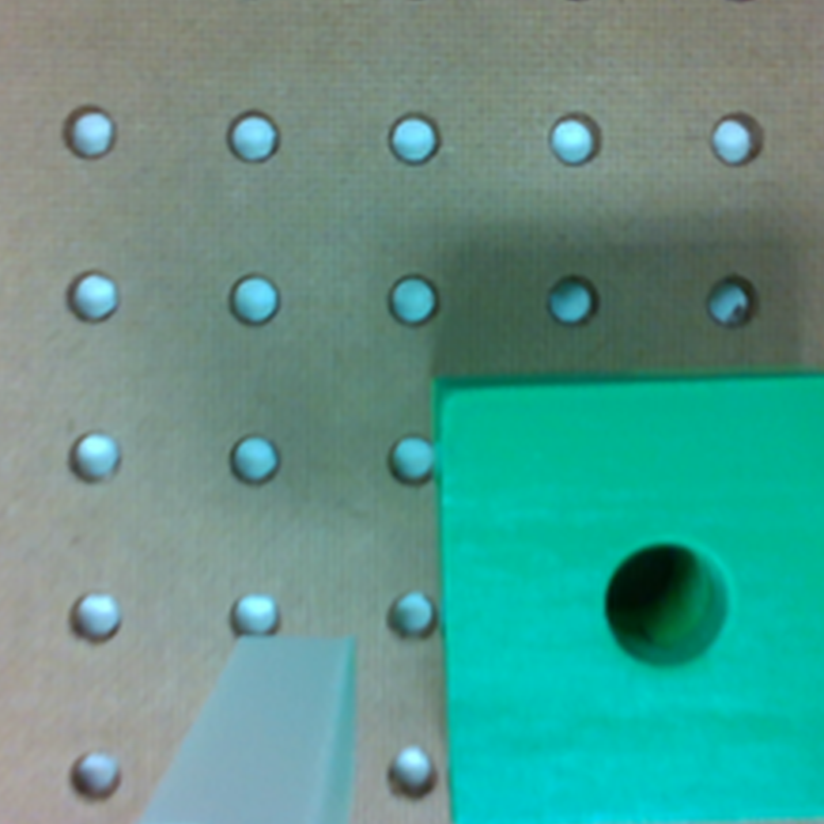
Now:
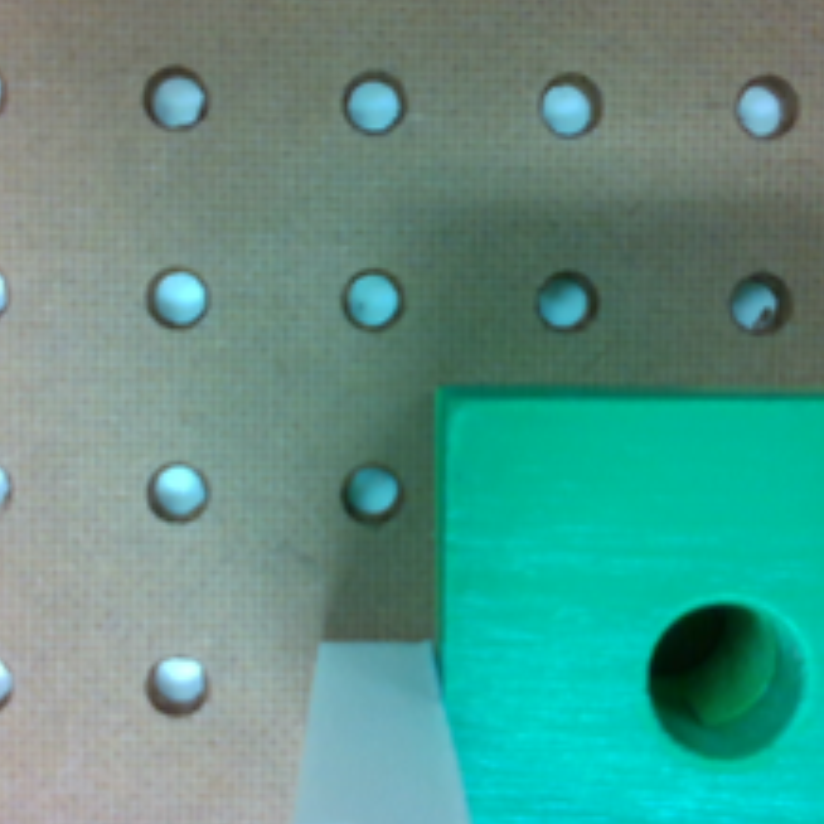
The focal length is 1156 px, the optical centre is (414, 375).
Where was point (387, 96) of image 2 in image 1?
[425, 132]
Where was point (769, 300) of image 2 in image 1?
[740, 298]
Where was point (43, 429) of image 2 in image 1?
[145, 407]
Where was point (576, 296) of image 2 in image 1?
[581, 296]
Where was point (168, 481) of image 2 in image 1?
[246, 451]
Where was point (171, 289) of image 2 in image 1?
[249, 292]
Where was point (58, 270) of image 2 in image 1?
[157, 277]
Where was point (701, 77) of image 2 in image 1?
[682, 115]
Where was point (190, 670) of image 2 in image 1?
[265, 605]
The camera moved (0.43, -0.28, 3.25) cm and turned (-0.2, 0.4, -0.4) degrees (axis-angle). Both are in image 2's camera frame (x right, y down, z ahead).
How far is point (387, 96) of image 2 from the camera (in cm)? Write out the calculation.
In image 1: (425, 132)
Lens distortion: small
Corrected for the turn = (425, 132) rotated by (0.2, -0.4, 0.4) degrees = (419, 128)
Parallax in x = 419 − 387 = 32 px
Pixels from centre = 419 − 414 = 5 px
Depth = (focal length × move right − pixels from centre × move ahead) / parallax = (1156 × 0.43 − 5 × 3.25) / 32 = (497.08 − 16.25) / 32 = 480.83 / 32 = 15.0 cm
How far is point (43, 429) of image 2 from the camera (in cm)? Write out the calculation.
In image 1: (145, 407)
Lens distortion: small
Corrected for the turn = (145, 407) rotated by (0.2, -0.4, 0.4) degrees = (136, 401)
Parallax in x = 136 − 43 = 93 px
Pixels from centre = 136 − 414 = -278 px
Depth = (focal length × move right − pixels from centre × move ahead) / parallax = (1156 × 0.43 − (-278) × 3.25) / 93 = (497.08 − (-903.5)) / 93 = 1400.58 / 93 = 15.1 cm
